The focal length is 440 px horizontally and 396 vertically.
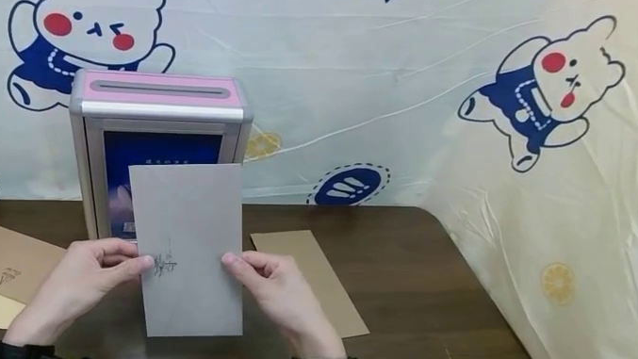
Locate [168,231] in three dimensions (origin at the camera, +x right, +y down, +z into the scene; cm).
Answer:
(-15.4, 5.7, 43.5)

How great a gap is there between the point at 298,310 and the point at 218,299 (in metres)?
0.10

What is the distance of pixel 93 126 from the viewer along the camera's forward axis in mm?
450

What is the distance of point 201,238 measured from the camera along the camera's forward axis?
17.53 inches

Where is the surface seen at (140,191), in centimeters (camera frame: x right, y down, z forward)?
(-17.4, 1.0, 41.4)

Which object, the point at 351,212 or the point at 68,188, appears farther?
the point at 351,212

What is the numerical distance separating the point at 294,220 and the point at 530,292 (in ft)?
1.21

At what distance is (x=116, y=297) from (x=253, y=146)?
0.32 metres

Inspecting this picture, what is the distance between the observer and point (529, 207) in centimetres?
69.8

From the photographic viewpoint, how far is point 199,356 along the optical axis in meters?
0.52

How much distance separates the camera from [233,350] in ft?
1.78

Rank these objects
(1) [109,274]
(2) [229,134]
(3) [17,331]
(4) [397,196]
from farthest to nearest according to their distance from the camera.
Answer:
(4) [397,196] > (2) [229,134] > (1) [109,274] > (3) [17,331]

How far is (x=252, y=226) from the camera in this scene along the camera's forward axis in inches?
29.80

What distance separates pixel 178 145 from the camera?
0.52 m

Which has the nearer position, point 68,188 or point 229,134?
point 229,134

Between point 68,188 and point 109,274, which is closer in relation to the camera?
point 109,274

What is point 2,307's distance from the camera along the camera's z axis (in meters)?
0.47

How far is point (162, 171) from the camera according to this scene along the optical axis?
416 mm

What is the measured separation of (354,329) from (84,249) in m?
0.39

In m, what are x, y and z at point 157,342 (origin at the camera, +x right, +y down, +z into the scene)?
(-0.200, 0.228, 0.509)

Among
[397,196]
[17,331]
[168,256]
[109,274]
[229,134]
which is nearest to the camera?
[17,331]

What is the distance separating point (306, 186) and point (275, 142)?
0.13 meters

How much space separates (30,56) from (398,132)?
54.0 centimetres
